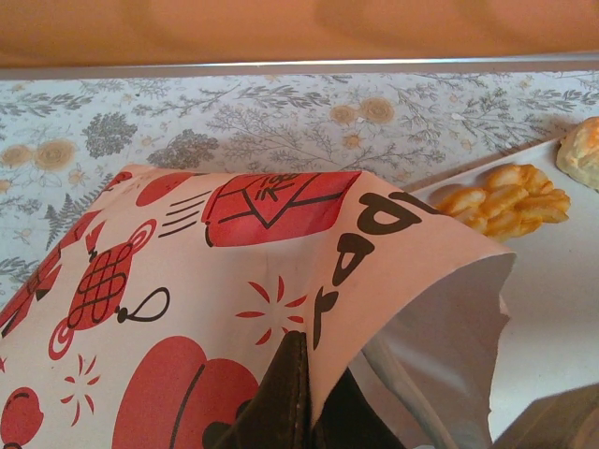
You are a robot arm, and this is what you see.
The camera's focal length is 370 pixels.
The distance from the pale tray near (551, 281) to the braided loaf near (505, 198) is 9 centimetres.
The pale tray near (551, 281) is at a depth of 33 centimetres.
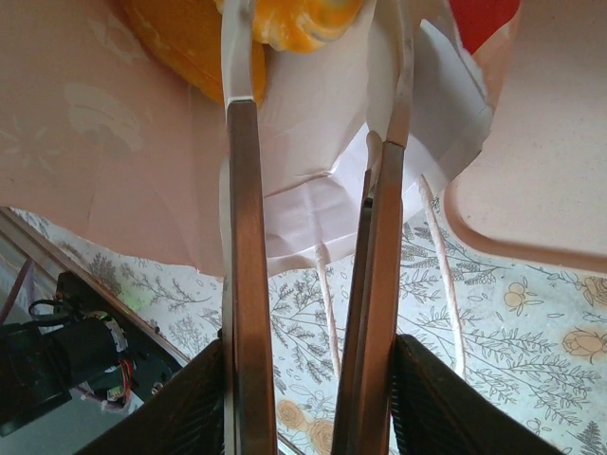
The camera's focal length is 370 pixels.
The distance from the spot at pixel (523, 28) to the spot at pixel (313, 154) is 14 centimetres.
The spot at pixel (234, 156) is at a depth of 9 centimetres.
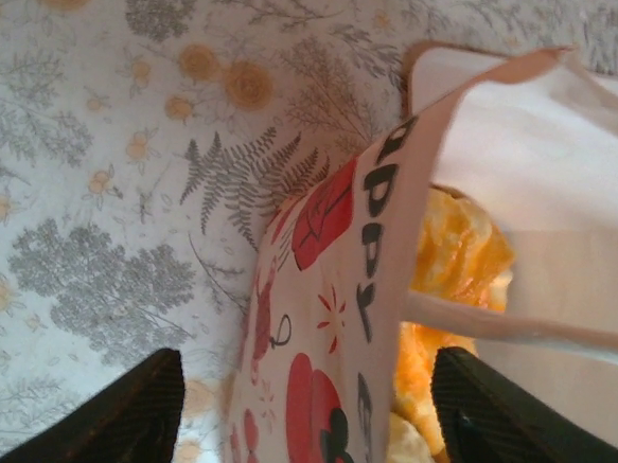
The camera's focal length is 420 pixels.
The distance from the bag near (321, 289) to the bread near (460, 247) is 5 centimetres.
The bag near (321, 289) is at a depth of 14 centimetres.
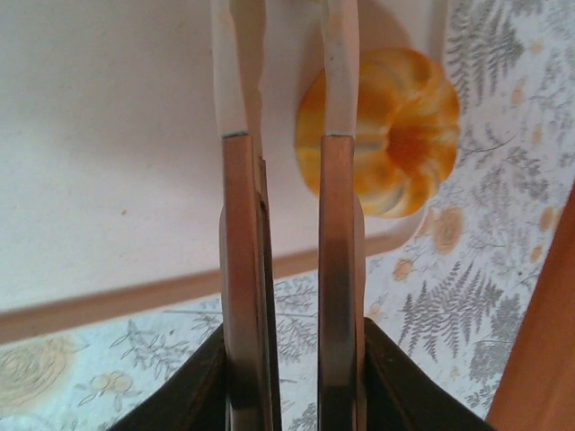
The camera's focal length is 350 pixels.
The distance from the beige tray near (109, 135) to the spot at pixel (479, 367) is 41 centimetres.
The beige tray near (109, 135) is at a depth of 14 centimetres.
